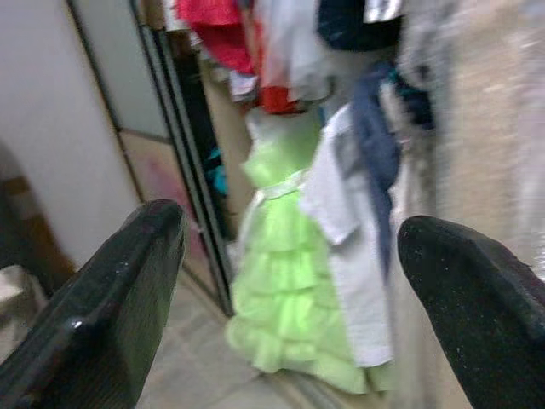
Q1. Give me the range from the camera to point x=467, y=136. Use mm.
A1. 247

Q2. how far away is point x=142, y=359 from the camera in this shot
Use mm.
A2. 73

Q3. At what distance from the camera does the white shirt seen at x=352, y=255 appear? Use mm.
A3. 592

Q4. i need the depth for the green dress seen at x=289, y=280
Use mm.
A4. 760

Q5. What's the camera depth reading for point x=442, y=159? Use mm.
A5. 277

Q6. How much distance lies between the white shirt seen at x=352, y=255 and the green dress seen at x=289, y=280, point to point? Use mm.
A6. 212

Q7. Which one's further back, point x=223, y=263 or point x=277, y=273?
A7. point x=223, y=263

